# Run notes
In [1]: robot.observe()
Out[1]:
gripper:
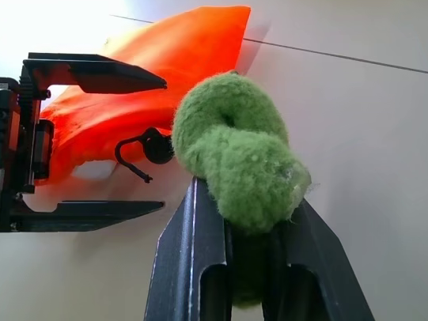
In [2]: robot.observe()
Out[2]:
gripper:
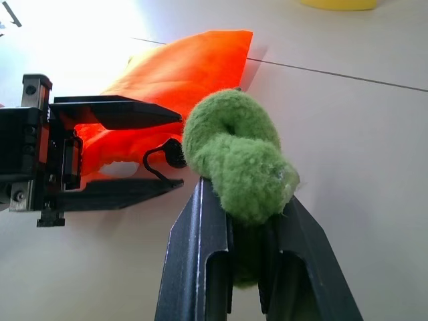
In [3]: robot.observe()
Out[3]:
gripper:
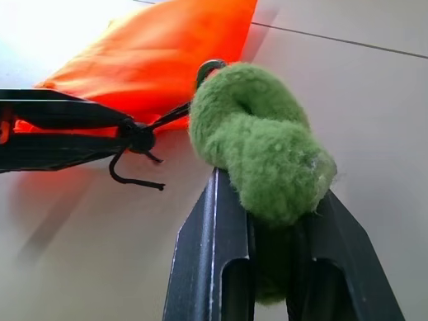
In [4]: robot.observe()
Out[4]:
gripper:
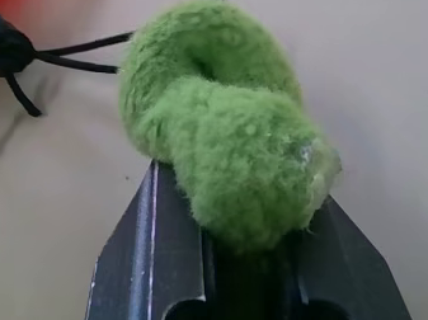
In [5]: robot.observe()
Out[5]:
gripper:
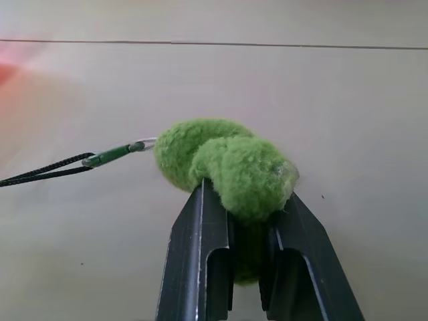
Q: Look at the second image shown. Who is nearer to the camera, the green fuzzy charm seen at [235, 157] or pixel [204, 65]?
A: the green fuzzy charm seen at [235, 157]
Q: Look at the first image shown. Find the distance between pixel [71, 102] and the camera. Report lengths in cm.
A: 21.3 cm
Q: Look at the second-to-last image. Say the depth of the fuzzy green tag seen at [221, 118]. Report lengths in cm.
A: 6.9 cm
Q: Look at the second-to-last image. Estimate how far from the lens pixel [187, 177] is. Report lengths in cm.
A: 6.9 cm
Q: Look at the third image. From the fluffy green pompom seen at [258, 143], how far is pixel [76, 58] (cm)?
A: 22.6 cm
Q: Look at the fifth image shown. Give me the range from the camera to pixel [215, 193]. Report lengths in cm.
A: 7.3 cm
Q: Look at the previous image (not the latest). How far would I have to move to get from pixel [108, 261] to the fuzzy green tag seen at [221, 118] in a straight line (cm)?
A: 2.4 cm
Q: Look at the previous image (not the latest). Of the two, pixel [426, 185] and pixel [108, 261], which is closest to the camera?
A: pixel [108, 261]
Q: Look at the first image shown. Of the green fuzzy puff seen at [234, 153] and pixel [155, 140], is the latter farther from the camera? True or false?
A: true
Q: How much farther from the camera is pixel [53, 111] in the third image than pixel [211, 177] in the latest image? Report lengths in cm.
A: 7.9 cm
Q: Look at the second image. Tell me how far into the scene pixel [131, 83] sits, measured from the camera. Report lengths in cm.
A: 25.2 cm
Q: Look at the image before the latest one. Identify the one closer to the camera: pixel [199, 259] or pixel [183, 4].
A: pixel [199, 259]
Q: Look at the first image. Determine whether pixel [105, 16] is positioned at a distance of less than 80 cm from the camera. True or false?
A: true
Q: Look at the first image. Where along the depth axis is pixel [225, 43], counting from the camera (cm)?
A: 26.7 cm
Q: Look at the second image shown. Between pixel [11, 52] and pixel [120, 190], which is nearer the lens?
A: pixel [120, 190]
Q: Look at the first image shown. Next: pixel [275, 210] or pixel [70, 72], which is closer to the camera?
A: pixel [275, 210]
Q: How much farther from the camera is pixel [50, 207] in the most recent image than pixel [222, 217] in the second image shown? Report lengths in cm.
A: 6.0 cm
